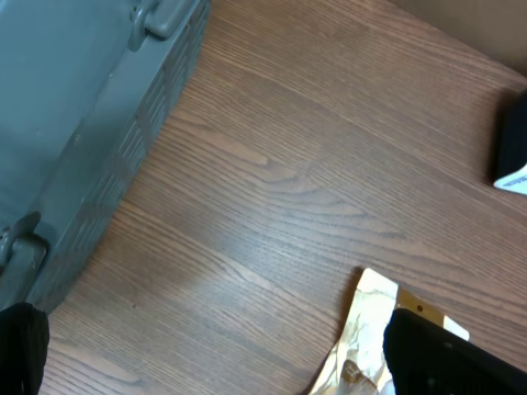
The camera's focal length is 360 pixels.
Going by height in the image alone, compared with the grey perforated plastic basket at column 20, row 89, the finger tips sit lower.
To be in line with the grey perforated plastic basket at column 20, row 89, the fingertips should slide 0.219 m to the left.
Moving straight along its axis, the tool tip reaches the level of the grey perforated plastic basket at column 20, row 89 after 0.343 m.
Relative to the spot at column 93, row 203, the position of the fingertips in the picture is lower.
